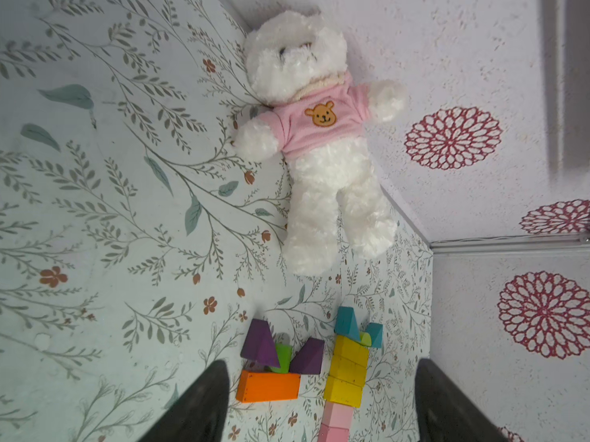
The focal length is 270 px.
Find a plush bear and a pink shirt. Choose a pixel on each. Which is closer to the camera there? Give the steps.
Plush bear: pixel (295, 52), depth ~ 29.6 cm
Pink shirt: pixel (327, 116), depth ~ 33.1 cm
Depths: 29.6 < 33.1
Closer: plush bear
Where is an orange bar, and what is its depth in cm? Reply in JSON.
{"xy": [279, 385], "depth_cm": 31.6}
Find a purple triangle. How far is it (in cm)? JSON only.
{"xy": [258, 350], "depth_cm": 29.3}
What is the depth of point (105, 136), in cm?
22.6
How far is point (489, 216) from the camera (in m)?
0.713
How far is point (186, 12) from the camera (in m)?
0.294
